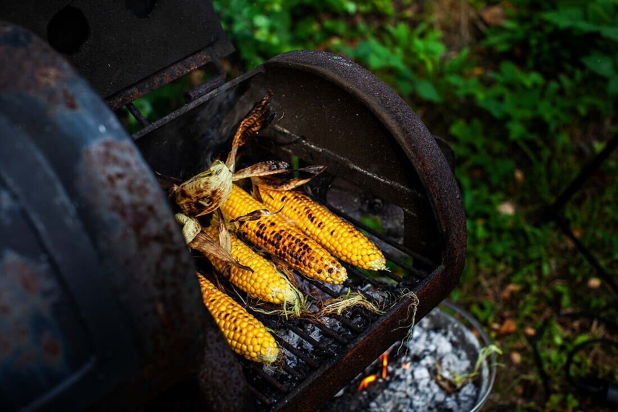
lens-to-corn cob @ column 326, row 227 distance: 675mm
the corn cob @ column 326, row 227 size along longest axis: 173mm
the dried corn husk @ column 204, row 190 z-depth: 629mm
